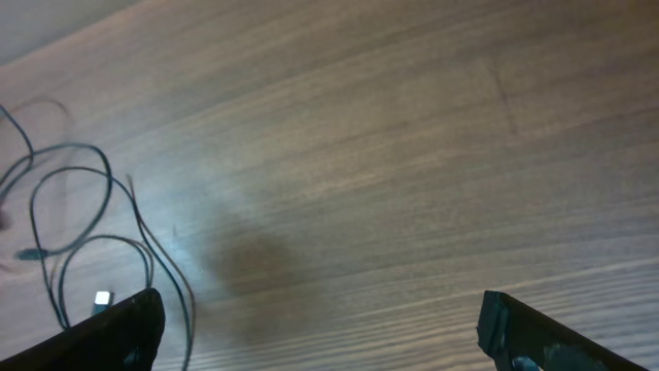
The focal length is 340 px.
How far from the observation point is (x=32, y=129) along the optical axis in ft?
1.65

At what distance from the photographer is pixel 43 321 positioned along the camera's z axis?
1.319ft

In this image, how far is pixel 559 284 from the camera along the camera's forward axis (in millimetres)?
271

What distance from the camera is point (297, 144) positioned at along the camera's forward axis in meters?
0.37

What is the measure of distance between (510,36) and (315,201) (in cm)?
26.0

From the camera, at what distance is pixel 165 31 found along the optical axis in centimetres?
47.8

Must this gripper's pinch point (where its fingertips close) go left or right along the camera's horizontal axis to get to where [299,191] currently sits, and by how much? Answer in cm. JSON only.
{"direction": "left", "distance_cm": 2.8}

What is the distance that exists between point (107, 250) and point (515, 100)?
0.48 m

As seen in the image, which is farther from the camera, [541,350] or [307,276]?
[307,276]

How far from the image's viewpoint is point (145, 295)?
0.284ft

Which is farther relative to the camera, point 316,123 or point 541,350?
point 316,123

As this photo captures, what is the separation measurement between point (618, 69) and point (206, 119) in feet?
1.41

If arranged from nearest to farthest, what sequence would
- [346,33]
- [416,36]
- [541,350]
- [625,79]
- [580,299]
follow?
[541,350]
[580,299]
[625,79]
[416,36]
[346,33]

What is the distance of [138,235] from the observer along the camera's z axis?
0.40 metres

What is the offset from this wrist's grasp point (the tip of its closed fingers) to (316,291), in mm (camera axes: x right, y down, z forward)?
(-9, 68, 228)

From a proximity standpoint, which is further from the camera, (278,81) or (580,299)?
(278,81)

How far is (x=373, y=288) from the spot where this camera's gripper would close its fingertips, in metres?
0.23

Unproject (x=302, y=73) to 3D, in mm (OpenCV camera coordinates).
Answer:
(-28, -131, 394)

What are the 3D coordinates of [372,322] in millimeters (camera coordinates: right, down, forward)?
(42, 124, 302)

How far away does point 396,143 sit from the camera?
340 millimetres

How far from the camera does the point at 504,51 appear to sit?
0.33m

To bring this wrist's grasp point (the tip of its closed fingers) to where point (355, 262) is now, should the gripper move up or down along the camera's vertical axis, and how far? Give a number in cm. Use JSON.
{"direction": "down", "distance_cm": 3.9}

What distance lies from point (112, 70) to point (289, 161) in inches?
13.03

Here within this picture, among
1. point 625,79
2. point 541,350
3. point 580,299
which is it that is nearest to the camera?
point 541,350

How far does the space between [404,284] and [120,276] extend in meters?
0.32

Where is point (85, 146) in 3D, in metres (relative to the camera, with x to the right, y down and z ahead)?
(-0.333, -0.053, 0.459)

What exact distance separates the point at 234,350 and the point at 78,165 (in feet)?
1.11
